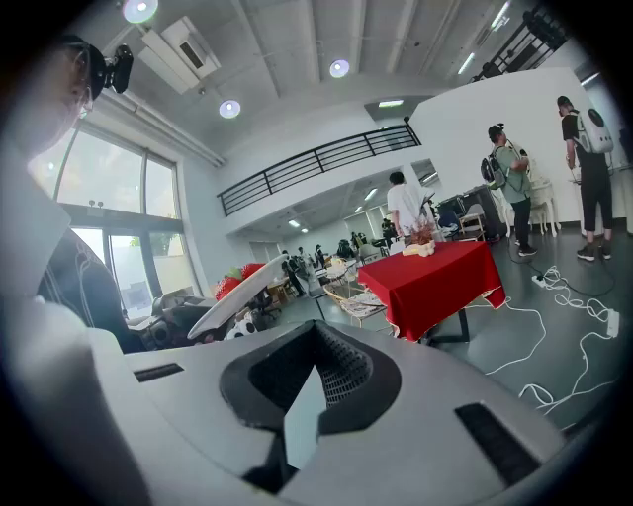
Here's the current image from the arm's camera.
When the point at (189, 238) and the point at (381, 145) are compared by camera distance, the farther is the point at (381, 145).
The nearer to the camera, of the point at (280, 135) and the point at (408, 328), is the point at (408, 328).
distance from the point at (340, 151) to the point at (189, 238) is roughly 14.4 feet
From the lens, the point at (340, 151) is about 12.1 feet away.
Taking depth into account, the point at (349, 122) and the point at (408, 328) are 17.3 feet apart.
The distance between the camera and the point at (226, 211) comes out to 13.2 feet.
